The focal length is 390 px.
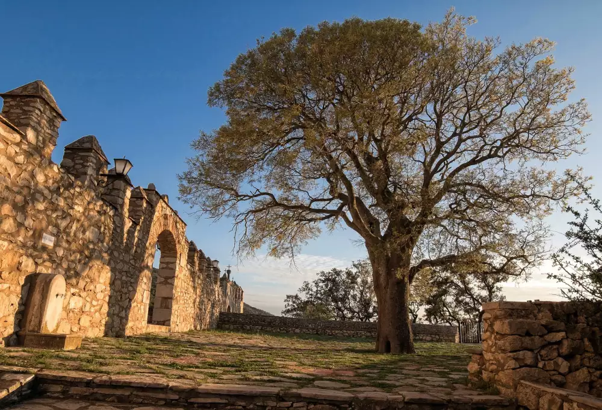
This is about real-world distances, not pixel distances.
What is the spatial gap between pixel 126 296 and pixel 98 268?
1584 millimetres

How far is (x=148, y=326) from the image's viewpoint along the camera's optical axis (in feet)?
34.2

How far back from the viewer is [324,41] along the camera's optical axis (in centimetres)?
1045

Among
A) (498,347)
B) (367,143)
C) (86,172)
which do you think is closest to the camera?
(498,347)

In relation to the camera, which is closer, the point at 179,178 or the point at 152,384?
the point at 152,384

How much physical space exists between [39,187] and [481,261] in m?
10.2

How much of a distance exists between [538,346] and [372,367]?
282 centimetres

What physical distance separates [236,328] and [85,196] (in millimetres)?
14074

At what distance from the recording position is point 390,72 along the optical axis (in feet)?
33.2

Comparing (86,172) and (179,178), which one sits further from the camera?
(179,178)

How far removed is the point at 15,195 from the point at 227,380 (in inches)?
148

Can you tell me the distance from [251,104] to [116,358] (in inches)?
315

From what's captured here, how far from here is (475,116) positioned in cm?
1166

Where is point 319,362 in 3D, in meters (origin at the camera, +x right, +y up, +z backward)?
(0.31, -2.69, -6.73)

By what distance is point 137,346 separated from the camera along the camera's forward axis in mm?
6961

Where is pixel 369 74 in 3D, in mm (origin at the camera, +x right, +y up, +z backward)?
(1788, 3411, -10305)

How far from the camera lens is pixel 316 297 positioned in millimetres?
30906

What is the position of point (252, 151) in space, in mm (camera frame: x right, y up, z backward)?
(-1402, 1559, -11391)

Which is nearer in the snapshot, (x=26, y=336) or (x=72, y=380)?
(x=72, y=380)

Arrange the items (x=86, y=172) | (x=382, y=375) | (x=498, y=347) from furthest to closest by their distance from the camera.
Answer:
(x=86, y=172)
(x=382, y=375)
(x=498, y=347)

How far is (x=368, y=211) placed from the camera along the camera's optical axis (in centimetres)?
1160

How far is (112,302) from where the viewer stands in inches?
325

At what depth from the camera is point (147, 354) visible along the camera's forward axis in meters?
6.03
